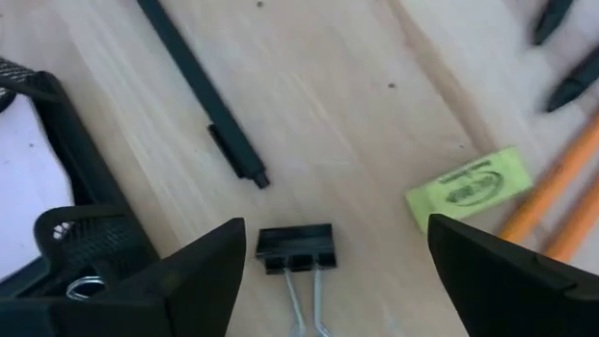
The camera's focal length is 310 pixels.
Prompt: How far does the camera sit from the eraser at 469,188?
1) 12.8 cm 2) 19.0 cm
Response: 1)

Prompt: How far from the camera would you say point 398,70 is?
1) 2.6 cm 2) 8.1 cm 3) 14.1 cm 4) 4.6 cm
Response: 3)

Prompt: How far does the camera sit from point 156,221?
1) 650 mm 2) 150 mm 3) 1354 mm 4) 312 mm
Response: 2)

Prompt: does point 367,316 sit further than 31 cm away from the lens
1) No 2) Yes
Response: 1)

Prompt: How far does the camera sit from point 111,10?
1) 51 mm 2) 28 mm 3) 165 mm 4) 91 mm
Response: 3)

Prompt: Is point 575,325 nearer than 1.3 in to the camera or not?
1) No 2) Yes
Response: 1)

